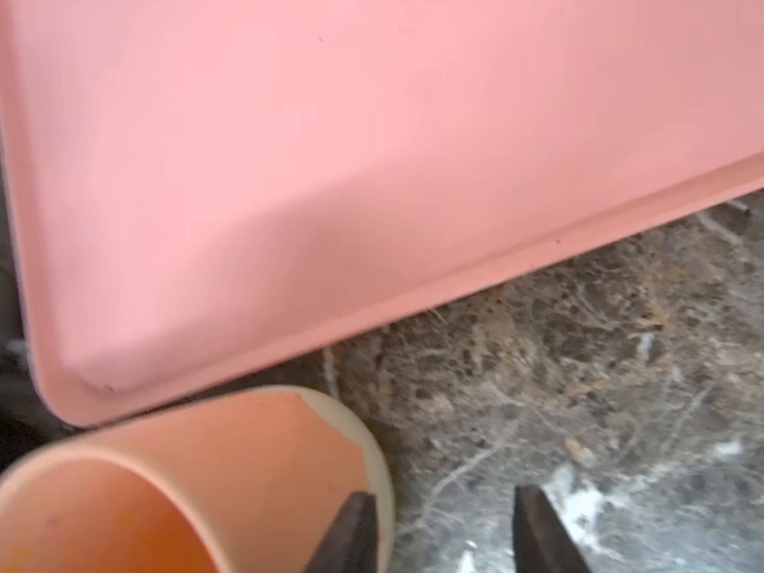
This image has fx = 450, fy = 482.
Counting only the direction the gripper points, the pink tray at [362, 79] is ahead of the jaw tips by 0.145 m.
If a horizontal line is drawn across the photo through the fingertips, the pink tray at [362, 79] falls above it.
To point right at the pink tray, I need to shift 0.033 m left and 0.062 m up.
